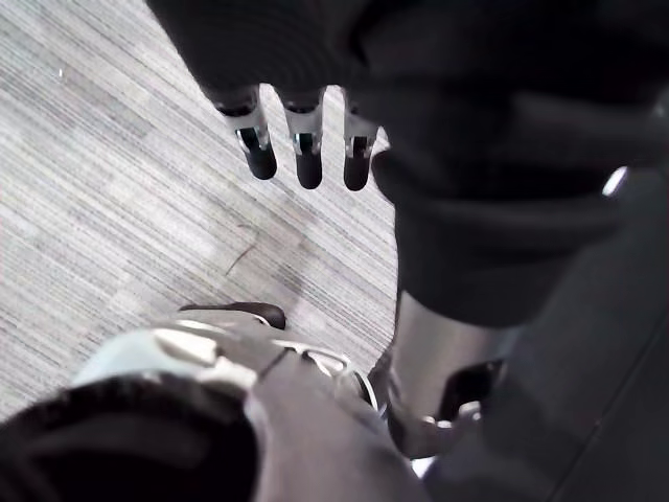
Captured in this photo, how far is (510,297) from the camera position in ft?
0.21

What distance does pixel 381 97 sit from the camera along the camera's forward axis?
60 mm

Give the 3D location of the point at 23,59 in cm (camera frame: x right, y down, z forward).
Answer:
(-52.7, -33.2, 50.7)

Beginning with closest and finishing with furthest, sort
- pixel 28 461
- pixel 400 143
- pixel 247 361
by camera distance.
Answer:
1. pixel 400 143
2. pixel 28 461
3. pixel 247 361

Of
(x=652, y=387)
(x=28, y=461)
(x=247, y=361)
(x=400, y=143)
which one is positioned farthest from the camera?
(x=652, y=387)

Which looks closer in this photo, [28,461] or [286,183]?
[28,461]

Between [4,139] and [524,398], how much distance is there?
94.8 cm

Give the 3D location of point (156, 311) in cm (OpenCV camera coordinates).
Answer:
(-32.4, 8.7, 54.8)

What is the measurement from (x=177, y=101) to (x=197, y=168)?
118 mm

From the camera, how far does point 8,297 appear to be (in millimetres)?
512

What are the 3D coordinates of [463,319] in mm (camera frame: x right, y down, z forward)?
(27, 13, 70)

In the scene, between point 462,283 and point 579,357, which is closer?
point 462,283

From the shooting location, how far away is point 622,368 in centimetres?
54.3

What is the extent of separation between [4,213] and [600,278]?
3.255 ft

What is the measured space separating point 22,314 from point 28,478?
0.62m

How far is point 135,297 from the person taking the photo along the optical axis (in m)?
0.54

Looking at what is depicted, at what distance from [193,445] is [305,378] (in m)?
0.05

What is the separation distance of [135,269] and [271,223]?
24.2 centimetres

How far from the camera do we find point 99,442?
0.314 ft

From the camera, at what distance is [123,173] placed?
21.15 inches

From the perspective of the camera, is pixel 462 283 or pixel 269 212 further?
pixel 269 212

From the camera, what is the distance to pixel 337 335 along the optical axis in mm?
598

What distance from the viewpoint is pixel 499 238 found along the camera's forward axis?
57mm
